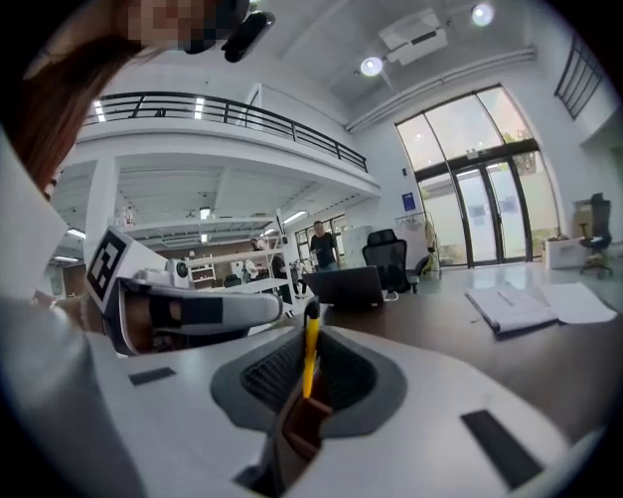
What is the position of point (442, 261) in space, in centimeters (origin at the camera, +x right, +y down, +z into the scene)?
(323.6, 32.1, 298.9)

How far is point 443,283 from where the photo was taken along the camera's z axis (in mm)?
2273

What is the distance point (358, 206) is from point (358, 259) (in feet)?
5.079

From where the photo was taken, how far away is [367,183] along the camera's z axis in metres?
3.228

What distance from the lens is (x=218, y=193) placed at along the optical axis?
7.248 ft

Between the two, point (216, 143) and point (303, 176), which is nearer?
point (216, 143)

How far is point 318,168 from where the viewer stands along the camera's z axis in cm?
226.9

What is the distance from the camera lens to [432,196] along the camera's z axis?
294.9 cm

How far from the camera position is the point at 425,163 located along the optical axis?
2.870 meters

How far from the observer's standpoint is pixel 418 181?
309.2 cm

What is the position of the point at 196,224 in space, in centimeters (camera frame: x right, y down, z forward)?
(-118.4, -25.5, 131.6)

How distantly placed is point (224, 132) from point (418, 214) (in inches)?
156.69

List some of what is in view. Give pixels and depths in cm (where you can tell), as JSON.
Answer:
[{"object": "laptop", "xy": [343, 284], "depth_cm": 54.2}, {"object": "yellow pen", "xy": [310, 358]}]

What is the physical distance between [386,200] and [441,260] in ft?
6.889

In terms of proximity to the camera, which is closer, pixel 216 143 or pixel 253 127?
pixel 216 143

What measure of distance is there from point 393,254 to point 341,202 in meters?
3.335

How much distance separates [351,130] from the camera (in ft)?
11.871

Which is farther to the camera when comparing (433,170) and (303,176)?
(433,170)
